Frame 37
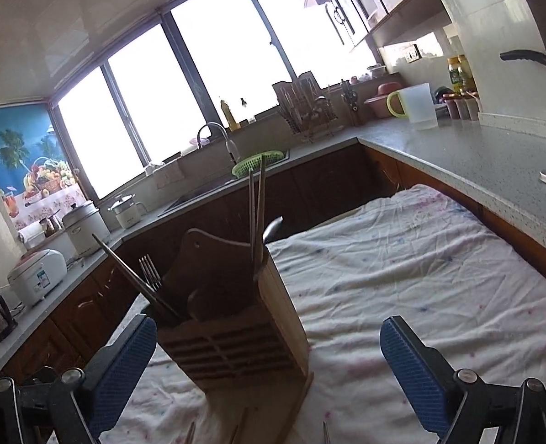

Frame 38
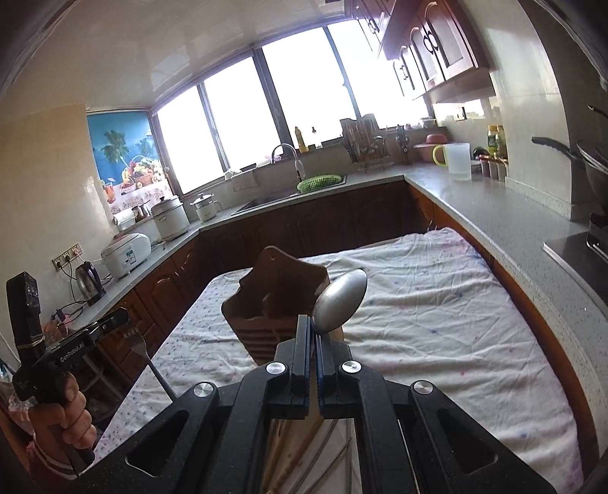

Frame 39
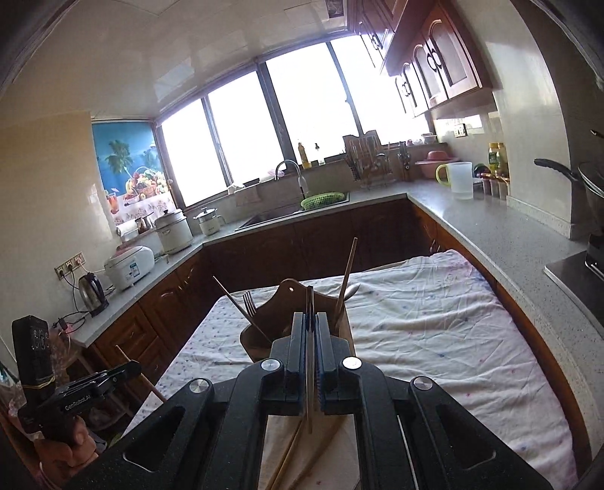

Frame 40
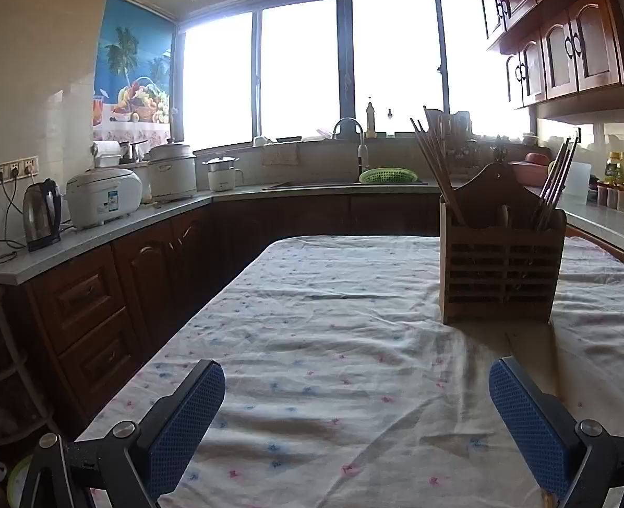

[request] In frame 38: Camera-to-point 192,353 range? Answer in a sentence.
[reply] I'd estimate 441 mm.
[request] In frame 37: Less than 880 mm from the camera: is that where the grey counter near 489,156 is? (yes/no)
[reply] yes
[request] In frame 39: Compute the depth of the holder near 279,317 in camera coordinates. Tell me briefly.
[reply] 349 mm.
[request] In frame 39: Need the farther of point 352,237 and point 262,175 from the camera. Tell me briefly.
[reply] Farther: point 262,175
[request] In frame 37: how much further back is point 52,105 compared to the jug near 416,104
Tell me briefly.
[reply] Close to 1019 mm.
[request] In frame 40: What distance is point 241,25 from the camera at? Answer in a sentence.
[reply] The depth is 1972 mm.
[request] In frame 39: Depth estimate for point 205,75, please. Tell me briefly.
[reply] Somewhere near 1548 mm.
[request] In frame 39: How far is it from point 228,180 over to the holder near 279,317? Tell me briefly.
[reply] 2092 mm or so.
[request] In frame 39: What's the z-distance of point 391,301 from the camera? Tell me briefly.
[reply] 492 mm, roughly.
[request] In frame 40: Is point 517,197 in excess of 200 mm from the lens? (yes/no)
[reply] yes
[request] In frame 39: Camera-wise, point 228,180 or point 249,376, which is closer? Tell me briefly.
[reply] Looks like point 249,376.
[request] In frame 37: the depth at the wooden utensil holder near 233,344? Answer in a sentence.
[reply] It's about 263 mm away.
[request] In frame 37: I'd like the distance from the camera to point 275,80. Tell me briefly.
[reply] Approximately 1835 mm.
